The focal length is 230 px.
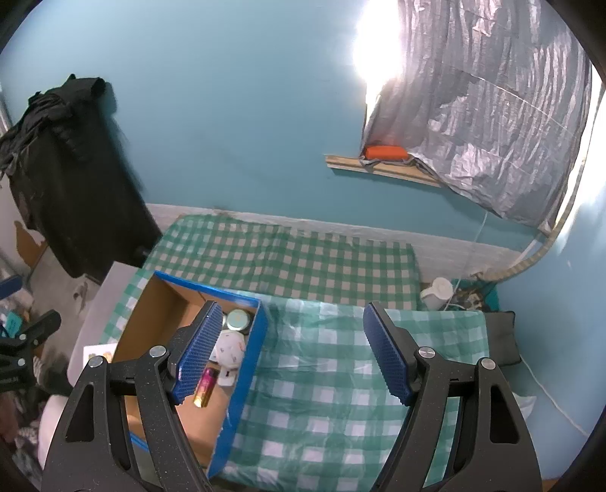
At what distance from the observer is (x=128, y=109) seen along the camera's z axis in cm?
68.1

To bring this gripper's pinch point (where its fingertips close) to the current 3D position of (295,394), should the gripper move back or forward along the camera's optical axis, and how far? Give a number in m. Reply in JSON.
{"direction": "forward", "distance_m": 0.219}

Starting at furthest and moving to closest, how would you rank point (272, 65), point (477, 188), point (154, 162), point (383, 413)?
point (154, 162)
point (477, 188)
point (272, 65)
point (383, 413)

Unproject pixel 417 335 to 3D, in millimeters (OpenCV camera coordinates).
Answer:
(249, 184, 397)

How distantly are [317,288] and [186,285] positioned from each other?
0.560 m

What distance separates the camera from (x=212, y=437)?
288 mm

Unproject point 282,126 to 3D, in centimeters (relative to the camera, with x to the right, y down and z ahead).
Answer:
(-3.6, -38.2, 69.1)

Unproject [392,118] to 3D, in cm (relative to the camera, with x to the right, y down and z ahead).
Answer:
(32.1, -40.8, 62.4)

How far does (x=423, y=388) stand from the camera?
5.6 centimetres

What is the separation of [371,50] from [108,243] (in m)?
1.353

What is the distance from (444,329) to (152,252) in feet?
3.812

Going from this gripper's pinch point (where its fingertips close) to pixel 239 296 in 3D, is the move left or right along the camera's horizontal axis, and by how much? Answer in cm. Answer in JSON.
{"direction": "left", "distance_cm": 8.4}

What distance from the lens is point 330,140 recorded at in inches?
27.39

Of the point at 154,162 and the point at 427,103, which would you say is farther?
the point at 154,162

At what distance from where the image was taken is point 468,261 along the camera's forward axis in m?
0.951

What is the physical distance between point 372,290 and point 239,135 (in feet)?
2.453

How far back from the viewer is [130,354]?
0.319 metres

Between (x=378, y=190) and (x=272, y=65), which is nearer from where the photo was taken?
(x=272, y=65)

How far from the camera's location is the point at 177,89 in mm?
613

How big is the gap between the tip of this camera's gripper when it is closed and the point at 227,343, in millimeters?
265

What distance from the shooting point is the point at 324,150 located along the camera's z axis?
2.389 ft

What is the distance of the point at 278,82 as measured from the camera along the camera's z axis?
0.573 metres

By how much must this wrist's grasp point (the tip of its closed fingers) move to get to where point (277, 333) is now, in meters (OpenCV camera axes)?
(-0.032, 0.133, 0.295)

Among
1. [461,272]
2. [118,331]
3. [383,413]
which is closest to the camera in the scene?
[383,413]

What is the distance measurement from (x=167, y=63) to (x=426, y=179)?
3.203ft

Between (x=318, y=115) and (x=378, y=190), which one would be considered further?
(x=378, y=190)

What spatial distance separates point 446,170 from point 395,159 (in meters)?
0.191
